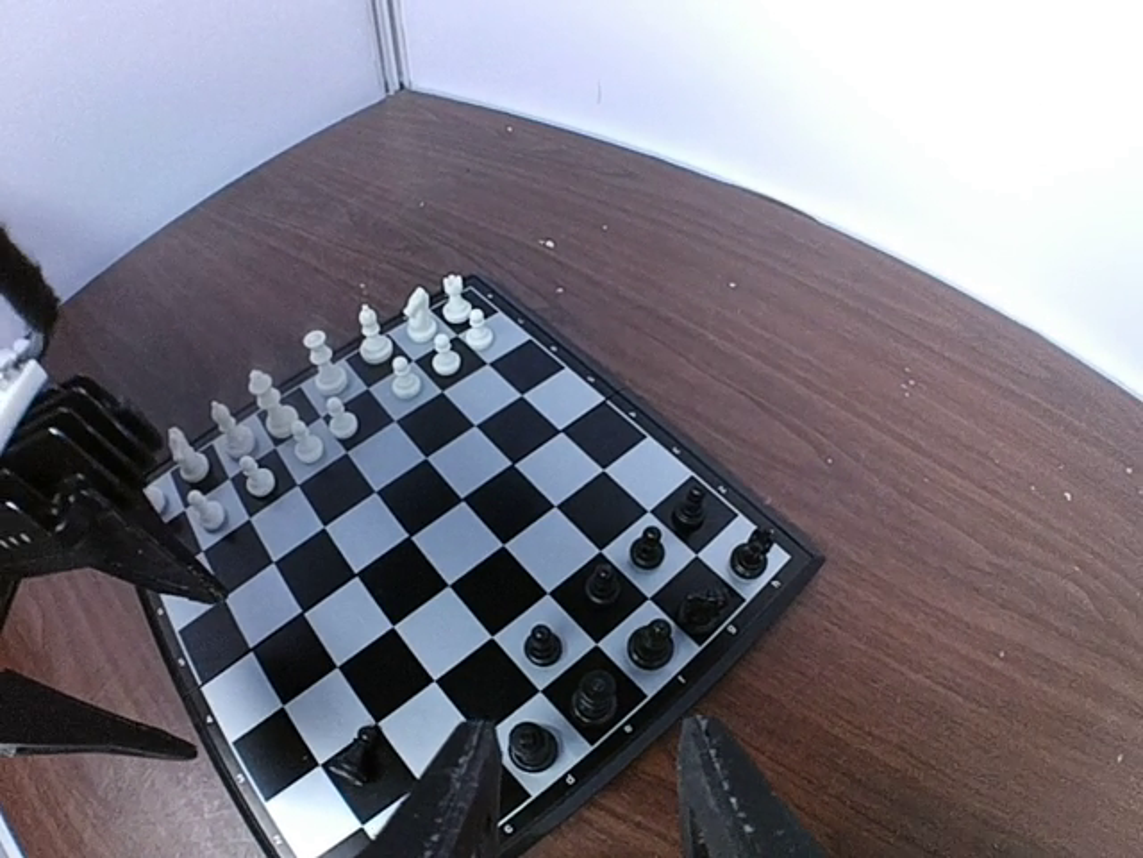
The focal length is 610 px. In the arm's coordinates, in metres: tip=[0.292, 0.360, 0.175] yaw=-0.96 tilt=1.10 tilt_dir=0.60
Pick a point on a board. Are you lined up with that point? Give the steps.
Board: pixel (390, 580)
Spot straight below the gripper: (590, 806)
Offset right in the image ≈ -0.090 m
Offset up in the image ≈ 0.097 m
Image right, in the arm's axes = (cos(yaw), sin(yaw)) = (cos(-0.96), sin(-0.96)) = (0.574, -0.819)
Image up, in the arm's axes = (-sin(yaw), cos(yaw)) = (0.819, 0.574)
Move = offset right × image right + offset up × image up = -0.090 × (0.574, -0.819) + 0.097 × (0.819, 0.574) = (0.028, 0.129) m
New position = tip + move = (0.292, 0.360) + (0.028, 0.129) = (0.320, 0.489) m
Length of the move = √(0.028² + 0.129²) = 0.132 m
Lined up (within 0.02 m)? 0.132 ≥ 0.02, so no
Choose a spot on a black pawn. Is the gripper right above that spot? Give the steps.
Black pawn: pixel (533, 749)
Spot straight below the gripper: (590, 806)
Offset right in the image ≈ -0.022 m
Offset up in the image ≈ 0.021 m
Image right, in the arm's axes = (cos(yaw), sin(yaw)) = (cos(-0.96), sin(-0.96)) = (0.574, -0.819)
Image up, in the arm's axes = (-sin(yaw), cos(yaw)) = (0.819, 0.574)
Move = offset right × image right + offset up × image up = -0.022 × (0.574, -0.819) + 0.021 × (0.819, 0.574) = (0.005, 0.030) m
New position = tip + move = (0.292, 0.360) + (0.005, 0.030) = (0.297, 0.390) m
Length of the move = √(0.005² + 0.030²) = 0.030 m
Lined up (within 0.02 m)? 0.030 ≥ 0.02, so no
